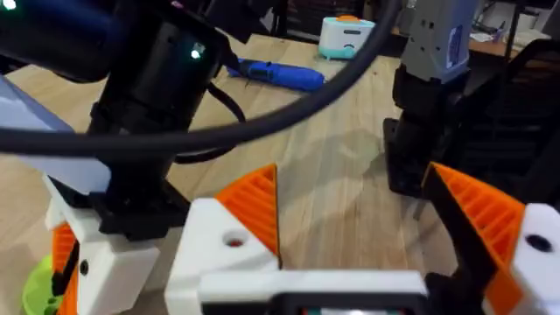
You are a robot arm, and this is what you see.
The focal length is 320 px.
Measured from the camera, point column 518, row 231 is 15 cm away.
Taking depth into account, point column 281, row 159 and point column 518, row 231 are 34 cm apart.
The camera is separated from point column 253, row 154 by 47 cm.
